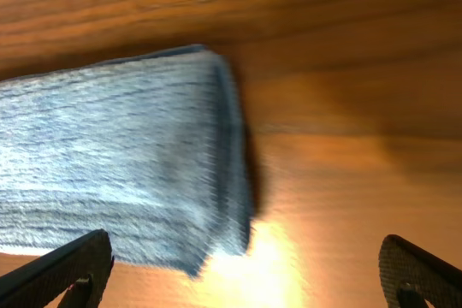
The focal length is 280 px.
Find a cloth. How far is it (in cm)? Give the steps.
Position in the image: (107, 146)
Opposite edges: (112, 61), (112, 245)
Size in pixels = 245 - 61 = 184 px
Real size ≈ 8.6 cm
Depth = focal length × real size / size in pixels = 280 × 8.6 / 184 = 13.1 cm
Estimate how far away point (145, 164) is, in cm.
11.9
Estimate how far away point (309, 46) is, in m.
0.119
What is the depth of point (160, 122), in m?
0.112
